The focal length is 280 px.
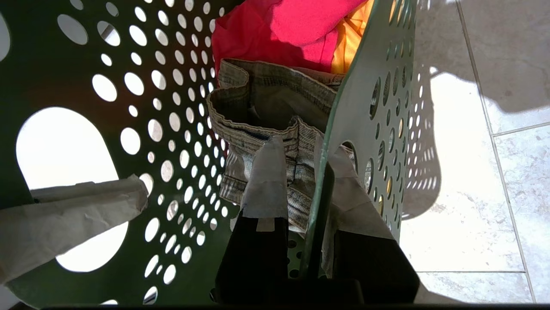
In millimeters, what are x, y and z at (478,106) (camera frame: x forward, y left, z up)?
(314, -235, 56)

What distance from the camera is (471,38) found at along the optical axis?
0.295 m

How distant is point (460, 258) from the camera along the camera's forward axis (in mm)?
390

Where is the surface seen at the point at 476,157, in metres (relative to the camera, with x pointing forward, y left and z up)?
(0.334, -0.247, -0.002)

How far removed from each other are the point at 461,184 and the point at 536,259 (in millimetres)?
131

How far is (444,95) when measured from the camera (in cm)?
32.6

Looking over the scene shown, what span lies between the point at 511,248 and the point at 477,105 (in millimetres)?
198

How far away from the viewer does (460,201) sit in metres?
0.362

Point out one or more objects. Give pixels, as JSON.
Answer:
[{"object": "clothes", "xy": [279, 103]}]

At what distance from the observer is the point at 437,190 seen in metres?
0.371

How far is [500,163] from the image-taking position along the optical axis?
32.5cm

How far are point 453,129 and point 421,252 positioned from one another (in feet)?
0.645

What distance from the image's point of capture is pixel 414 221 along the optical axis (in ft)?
1.320

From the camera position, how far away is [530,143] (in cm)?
30.5

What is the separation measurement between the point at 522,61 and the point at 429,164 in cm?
14.6
